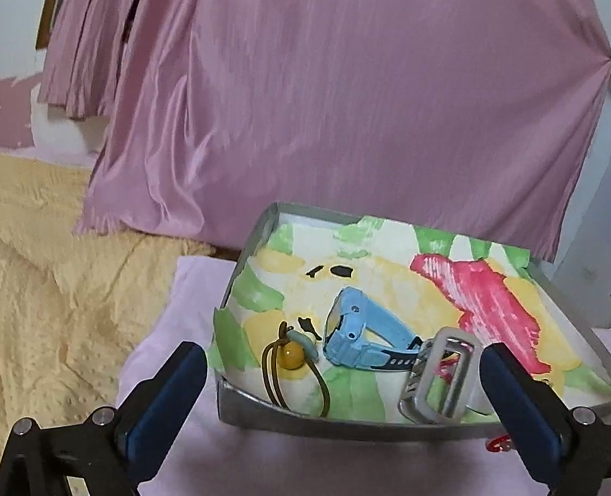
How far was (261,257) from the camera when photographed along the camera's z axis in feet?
0.988

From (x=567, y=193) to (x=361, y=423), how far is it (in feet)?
4.276

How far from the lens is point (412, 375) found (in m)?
0.192

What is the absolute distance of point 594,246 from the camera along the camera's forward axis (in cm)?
102.3

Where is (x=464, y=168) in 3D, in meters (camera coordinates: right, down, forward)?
(0.497, -0.254, 0.951)

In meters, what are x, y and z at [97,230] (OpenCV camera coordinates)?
(-0.523, -0.043, 0.717)

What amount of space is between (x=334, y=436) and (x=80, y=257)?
2.400ft

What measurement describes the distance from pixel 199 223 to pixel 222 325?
57.6 cm

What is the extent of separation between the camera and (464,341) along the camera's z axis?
7.26 inches

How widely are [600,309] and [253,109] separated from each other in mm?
1464

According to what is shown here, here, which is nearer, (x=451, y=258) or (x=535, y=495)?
(x=535, y=495)

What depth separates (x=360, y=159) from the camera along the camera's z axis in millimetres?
940

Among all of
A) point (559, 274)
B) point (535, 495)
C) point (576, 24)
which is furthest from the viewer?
point (559, 274)

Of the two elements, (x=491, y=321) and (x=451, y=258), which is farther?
(x=451, y=258)

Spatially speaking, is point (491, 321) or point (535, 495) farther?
point (491, 321)

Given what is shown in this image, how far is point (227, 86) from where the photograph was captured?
0.807 m

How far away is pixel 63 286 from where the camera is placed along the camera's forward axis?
0.572 m

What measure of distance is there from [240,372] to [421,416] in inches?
4.12

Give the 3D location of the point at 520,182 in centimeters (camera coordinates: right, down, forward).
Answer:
(71.2, -22.4, 93.3)

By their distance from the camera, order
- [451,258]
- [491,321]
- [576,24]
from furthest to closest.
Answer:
[576,24], [451,258], [491,321]

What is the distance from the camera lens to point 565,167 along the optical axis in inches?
36.24

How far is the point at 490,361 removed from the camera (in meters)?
0.093

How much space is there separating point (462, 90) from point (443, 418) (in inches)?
38.73
